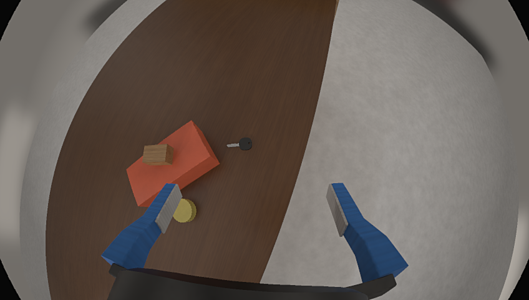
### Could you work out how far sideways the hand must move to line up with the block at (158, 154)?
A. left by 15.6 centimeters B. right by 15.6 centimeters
A

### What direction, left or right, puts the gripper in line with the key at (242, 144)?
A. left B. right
A

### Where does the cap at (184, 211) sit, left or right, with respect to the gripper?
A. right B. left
B

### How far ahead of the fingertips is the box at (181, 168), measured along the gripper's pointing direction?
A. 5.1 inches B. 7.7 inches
A

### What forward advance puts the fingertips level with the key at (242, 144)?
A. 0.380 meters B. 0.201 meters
B

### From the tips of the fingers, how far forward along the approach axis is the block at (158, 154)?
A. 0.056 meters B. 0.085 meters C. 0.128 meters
C

